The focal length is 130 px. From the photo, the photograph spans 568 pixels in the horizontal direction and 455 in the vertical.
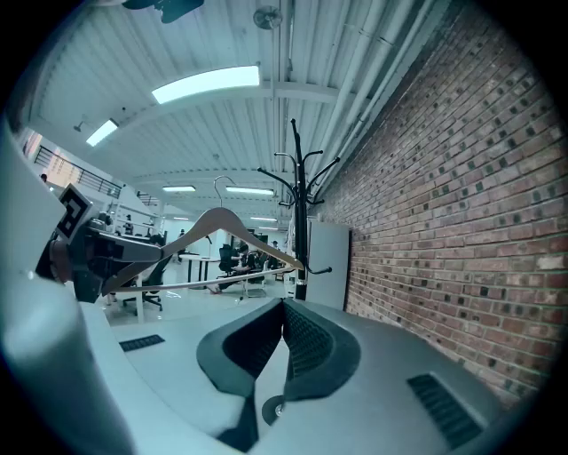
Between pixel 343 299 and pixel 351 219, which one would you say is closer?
pixel 343 299

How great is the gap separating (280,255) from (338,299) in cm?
148.7

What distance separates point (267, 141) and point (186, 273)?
363.7 centimetres

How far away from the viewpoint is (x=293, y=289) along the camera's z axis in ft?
9.151

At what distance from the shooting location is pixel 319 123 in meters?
1.693

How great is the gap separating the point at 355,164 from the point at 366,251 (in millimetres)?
1181

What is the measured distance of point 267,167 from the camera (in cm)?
298.0

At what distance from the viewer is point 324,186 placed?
3002 millimetres

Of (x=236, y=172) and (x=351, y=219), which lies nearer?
(x=351, y=219)

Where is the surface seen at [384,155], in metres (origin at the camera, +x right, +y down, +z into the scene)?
(0.965, -0.691, 1.030)

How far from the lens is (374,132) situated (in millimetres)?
1169

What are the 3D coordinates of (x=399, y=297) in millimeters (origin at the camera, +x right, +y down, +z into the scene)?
(842, 512, 737)

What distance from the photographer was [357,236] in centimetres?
148.1

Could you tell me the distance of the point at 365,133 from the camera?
1.357 metres

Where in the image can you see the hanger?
[213,220]

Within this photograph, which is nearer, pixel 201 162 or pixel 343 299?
pixel 343 299

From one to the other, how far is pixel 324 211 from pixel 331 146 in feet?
4.815

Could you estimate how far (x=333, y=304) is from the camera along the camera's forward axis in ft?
4.610
